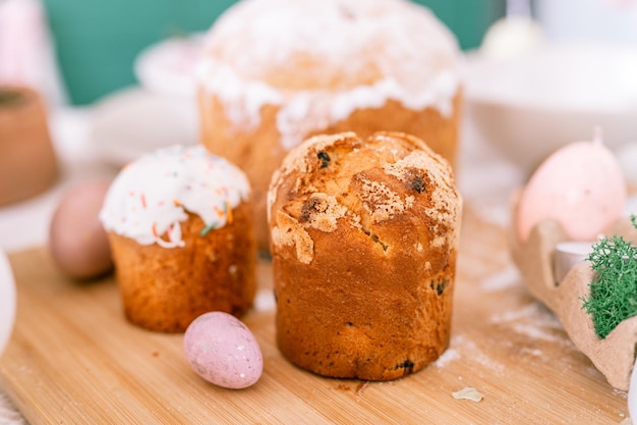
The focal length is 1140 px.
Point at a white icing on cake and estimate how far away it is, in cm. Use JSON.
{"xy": [172, 195], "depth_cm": 52.3}
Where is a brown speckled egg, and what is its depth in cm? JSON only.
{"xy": [80, 232], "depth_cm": 58.5}
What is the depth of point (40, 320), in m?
0.561
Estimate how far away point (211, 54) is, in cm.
61.3
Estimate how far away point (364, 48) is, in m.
0.580
